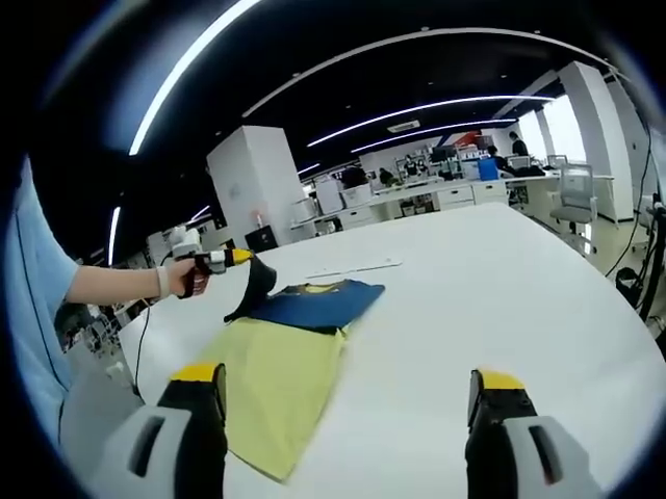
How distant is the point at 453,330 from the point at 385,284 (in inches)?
8.38

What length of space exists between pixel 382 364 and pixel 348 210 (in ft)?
7.672

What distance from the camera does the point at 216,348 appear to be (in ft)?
1.283

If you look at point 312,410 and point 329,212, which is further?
point 329,212

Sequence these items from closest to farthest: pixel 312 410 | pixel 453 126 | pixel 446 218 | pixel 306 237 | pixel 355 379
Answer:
pixel 312 410
pixel 355 379
pixel 446 218
pixel 306 237
pixel 453 126

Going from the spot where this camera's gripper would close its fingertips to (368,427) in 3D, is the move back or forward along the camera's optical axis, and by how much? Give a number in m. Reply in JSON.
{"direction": "forward", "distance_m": 0.046}

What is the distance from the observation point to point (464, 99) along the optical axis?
10.558ft

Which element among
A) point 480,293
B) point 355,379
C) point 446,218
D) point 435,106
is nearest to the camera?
point 355,379

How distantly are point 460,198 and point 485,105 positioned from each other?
4.780 m

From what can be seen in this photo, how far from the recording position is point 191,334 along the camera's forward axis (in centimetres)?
50.4

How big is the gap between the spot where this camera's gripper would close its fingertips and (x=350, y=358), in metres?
0.172

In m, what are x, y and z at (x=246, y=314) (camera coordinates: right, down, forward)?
(-0.249, 0.122, 0.512)

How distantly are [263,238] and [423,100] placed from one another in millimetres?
4245

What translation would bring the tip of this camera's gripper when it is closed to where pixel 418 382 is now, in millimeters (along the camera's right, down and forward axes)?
(71, 73, 82)

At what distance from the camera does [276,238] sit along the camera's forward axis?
9.422 feet

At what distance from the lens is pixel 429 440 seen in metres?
0.139

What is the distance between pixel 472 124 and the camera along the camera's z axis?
4.690 metres

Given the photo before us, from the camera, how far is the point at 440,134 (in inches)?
205.26

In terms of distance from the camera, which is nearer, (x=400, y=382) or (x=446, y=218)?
(x=400, y=382)

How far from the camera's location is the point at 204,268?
0.395 metres

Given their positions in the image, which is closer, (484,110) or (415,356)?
(415,356)

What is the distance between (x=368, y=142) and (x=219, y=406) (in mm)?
6594

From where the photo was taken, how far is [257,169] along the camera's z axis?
2.632 m

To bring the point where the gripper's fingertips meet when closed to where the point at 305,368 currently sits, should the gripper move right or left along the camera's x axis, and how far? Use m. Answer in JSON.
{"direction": "left", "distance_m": 0.065}

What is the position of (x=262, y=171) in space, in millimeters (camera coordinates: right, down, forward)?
(-1131, -1329, 2710)

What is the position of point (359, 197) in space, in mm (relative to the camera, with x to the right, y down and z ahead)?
(178, -802, 2453)

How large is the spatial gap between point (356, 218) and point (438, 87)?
3464 millimetres
